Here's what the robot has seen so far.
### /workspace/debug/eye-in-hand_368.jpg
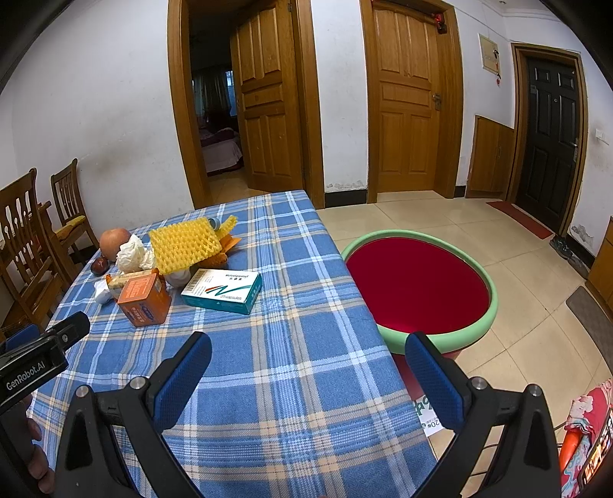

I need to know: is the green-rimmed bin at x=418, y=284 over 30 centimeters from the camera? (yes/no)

Yes

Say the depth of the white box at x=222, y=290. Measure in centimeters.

24.9 centimeters.

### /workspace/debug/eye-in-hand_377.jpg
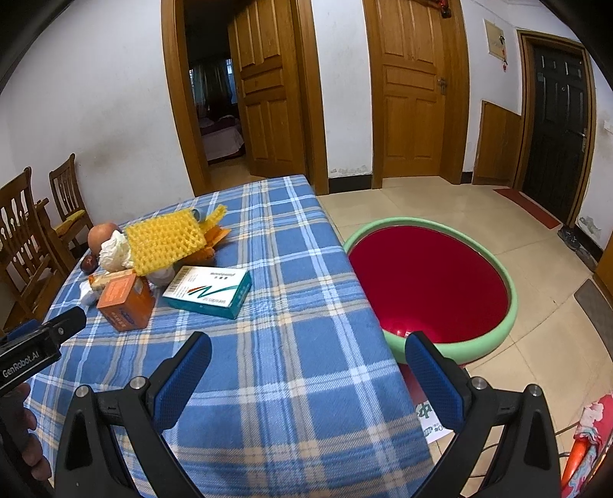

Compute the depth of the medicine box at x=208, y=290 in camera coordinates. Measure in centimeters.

21.4 centimeters.

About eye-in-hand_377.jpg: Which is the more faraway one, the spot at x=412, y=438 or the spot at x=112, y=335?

The spot at x=112, y=335, I'd say.

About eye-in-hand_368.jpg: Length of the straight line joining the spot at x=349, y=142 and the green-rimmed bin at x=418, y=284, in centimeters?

Just about 143.4 centimeters.

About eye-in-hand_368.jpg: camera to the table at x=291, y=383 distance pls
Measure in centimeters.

Its depth is about 17.9 centimeters.

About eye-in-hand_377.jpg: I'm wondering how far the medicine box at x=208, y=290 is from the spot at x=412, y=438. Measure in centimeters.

Roughly 21.4 centimeters.

